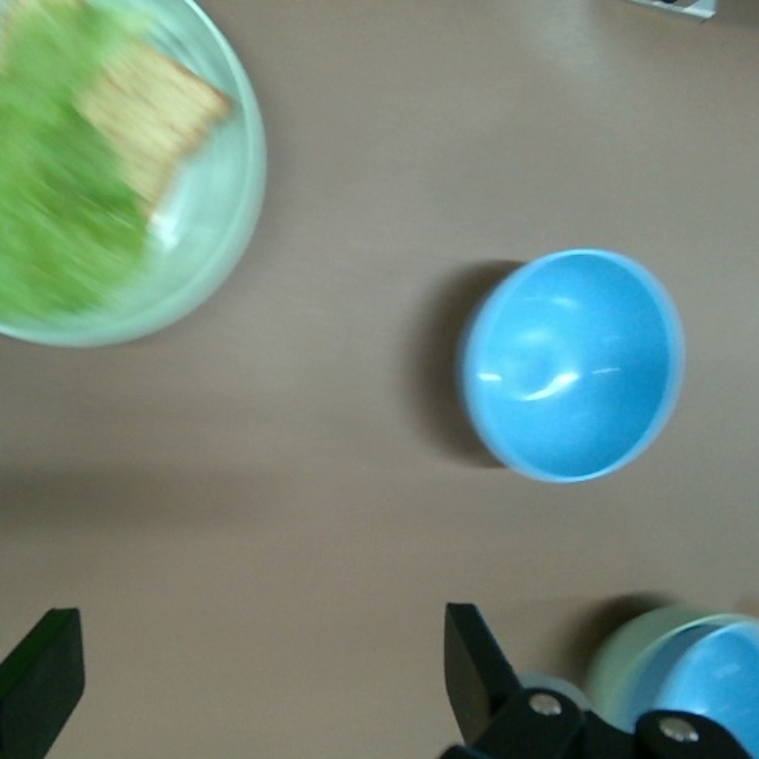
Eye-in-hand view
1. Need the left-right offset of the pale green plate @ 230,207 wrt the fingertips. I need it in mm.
Left: 32 mm
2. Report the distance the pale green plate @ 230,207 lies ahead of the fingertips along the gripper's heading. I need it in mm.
191 mm
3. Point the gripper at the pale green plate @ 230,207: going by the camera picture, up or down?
Up
